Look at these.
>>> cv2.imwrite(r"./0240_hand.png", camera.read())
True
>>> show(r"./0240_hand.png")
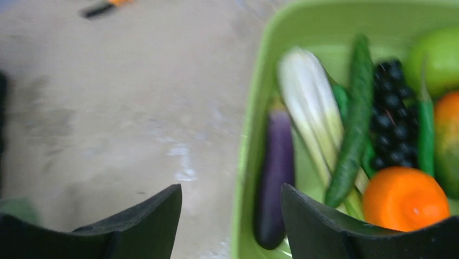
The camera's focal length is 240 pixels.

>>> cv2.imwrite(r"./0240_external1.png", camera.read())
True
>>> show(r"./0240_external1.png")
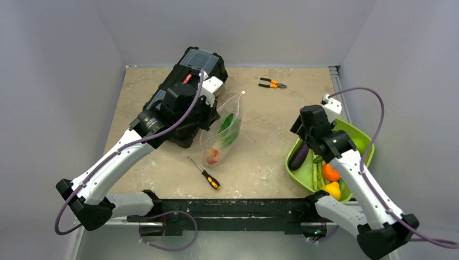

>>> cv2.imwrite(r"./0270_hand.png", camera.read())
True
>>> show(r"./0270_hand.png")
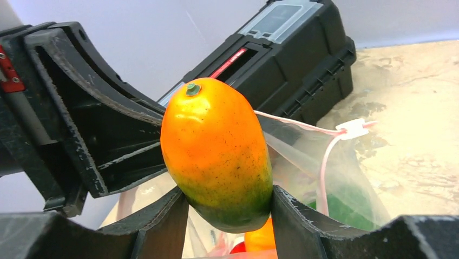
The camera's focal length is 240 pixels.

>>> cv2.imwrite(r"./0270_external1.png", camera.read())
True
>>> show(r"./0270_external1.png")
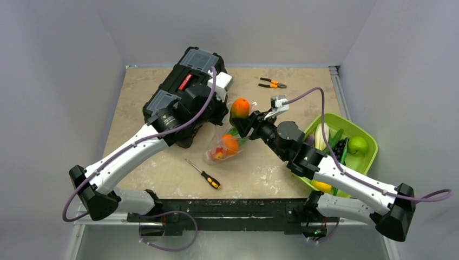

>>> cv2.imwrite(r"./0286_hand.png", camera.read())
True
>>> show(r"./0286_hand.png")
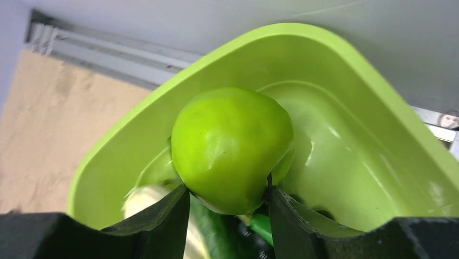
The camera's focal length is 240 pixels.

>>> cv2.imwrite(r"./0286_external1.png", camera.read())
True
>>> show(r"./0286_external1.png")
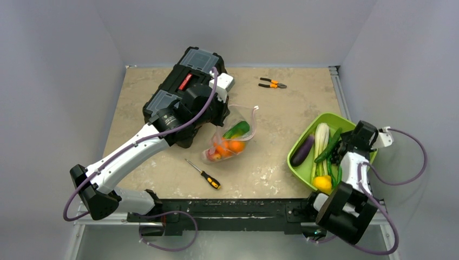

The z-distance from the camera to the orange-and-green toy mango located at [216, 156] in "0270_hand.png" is 10 cm.
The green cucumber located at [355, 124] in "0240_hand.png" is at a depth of 27 cm.
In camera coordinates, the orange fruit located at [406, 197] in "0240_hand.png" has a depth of 23 cm.
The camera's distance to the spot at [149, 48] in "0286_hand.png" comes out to 33 cm.
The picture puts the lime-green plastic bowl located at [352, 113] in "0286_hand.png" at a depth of 18 cm.
